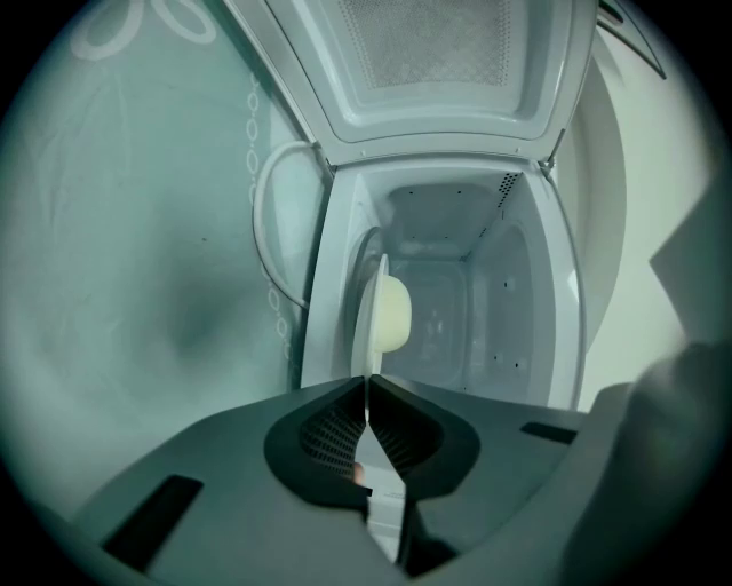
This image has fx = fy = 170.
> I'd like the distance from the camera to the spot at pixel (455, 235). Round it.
29 centimeters
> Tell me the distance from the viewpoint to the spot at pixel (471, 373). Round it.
30 centimeters
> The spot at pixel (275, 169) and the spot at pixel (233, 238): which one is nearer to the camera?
the spot at pixel (233, 238)
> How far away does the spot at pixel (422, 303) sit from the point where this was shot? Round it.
38 centimeters
